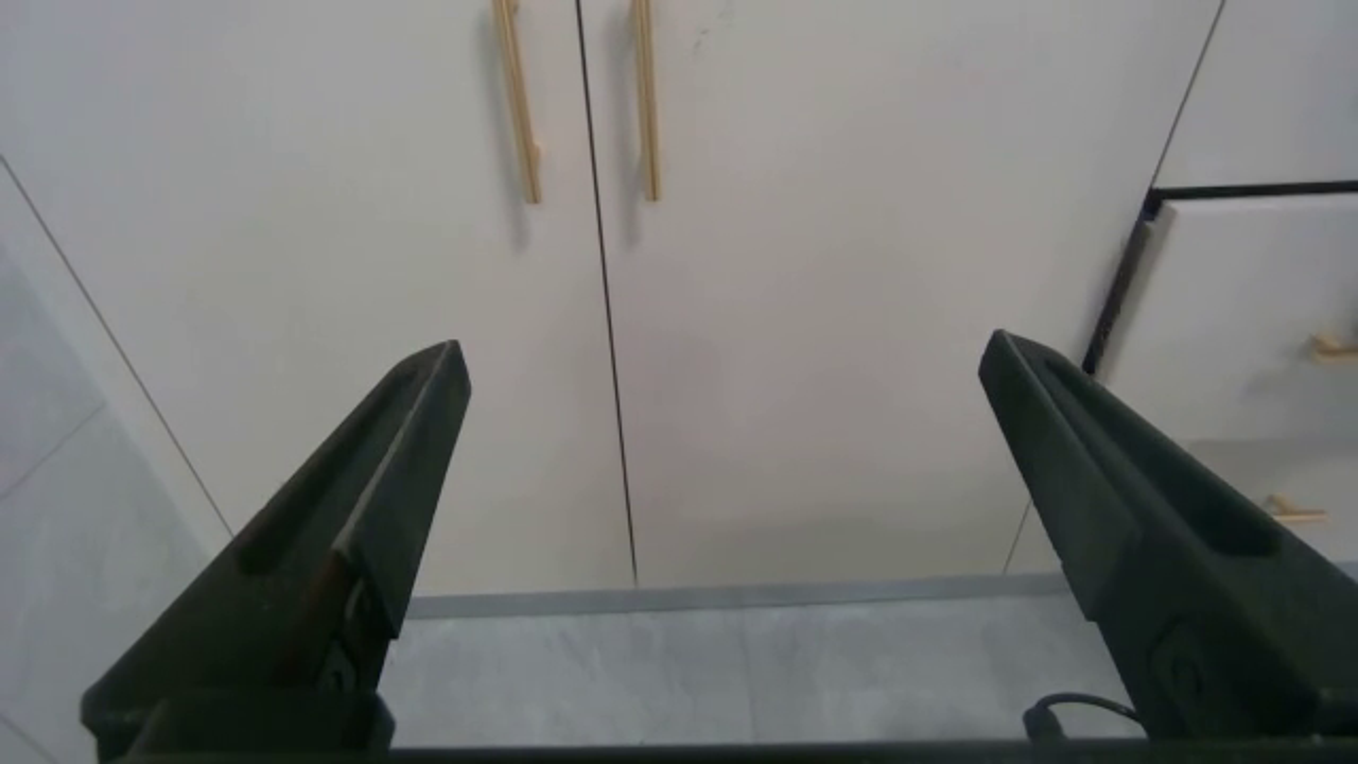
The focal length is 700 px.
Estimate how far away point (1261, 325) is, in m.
0.574
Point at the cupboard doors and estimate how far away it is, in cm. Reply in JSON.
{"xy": [595, 298], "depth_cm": 54.8}
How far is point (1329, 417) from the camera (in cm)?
63.3
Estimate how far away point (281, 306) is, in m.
0.549
